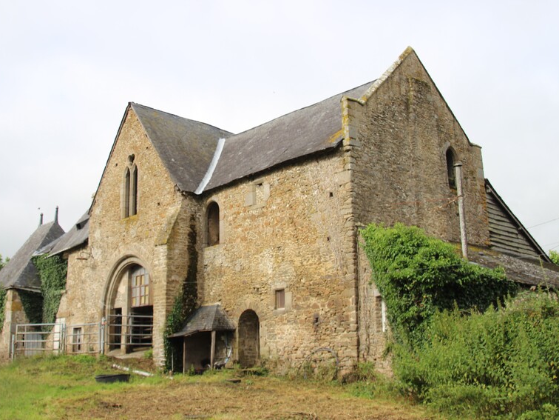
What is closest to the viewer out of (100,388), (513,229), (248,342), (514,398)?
(514,398)

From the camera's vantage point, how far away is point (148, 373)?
19656mm

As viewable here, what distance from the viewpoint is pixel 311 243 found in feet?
58.1

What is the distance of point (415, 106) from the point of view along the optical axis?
792 inches

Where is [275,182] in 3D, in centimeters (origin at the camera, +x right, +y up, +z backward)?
(-12, 84, -1921)

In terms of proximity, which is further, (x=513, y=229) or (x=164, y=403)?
(x=513, y=229)

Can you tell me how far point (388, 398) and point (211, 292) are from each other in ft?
28.4

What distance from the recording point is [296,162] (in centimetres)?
1863

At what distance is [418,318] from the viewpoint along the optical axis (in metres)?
14.8

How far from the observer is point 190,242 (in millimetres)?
21324

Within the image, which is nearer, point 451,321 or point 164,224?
point 451,321

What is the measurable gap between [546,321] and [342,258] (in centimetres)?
645

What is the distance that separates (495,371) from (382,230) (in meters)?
5.25

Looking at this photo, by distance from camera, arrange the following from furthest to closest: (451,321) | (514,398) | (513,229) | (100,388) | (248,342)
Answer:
(513,229), (248,342), (100,388), (451,321), (514,398)

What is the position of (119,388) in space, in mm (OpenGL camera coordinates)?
(-4192, -4668, -16532)

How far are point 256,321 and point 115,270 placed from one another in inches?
268

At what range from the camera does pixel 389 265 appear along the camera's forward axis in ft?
49.9

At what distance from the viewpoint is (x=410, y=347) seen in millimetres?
14673

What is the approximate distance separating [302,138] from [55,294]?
47.8 feet

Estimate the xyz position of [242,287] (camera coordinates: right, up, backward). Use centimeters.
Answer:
(-117, -243, -1968)

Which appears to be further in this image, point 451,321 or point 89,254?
point 89,254

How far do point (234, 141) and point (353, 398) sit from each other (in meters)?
13.7

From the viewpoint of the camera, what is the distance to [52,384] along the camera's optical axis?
1723 centimetres
